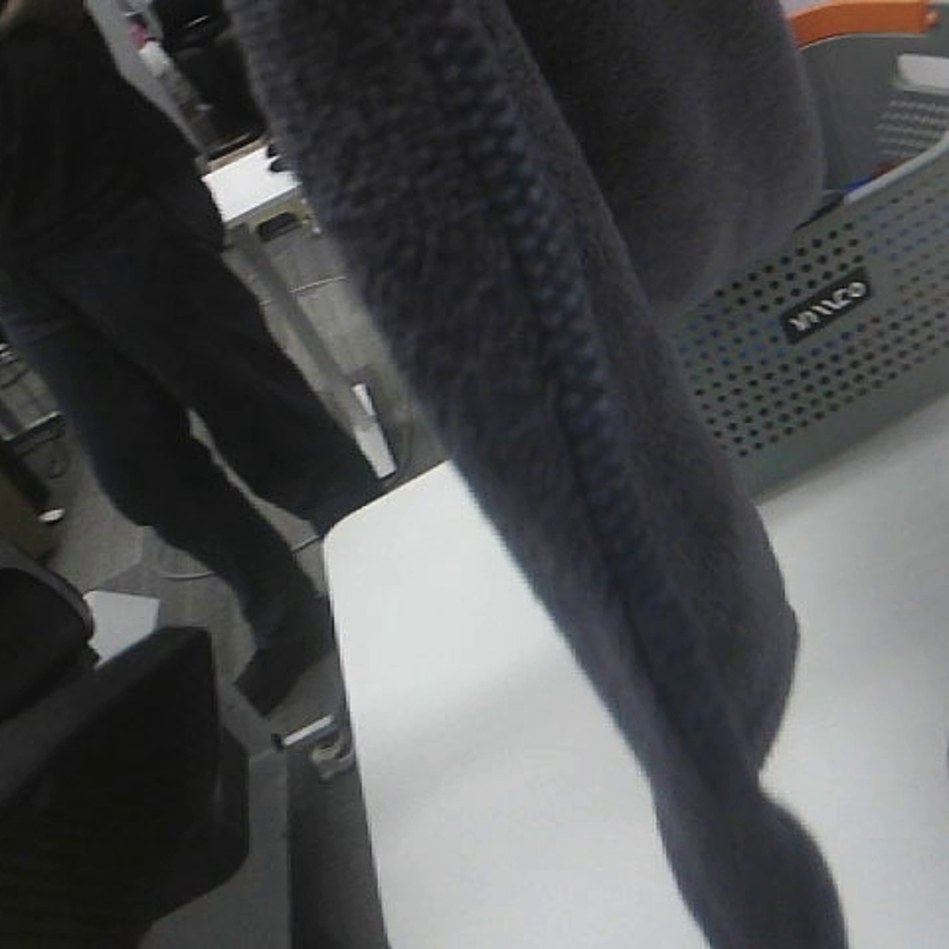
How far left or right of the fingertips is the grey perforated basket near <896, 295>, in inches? Right: 6.5 inches
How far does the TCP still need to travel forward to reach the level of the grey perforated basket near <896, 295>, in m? 0.390 meters
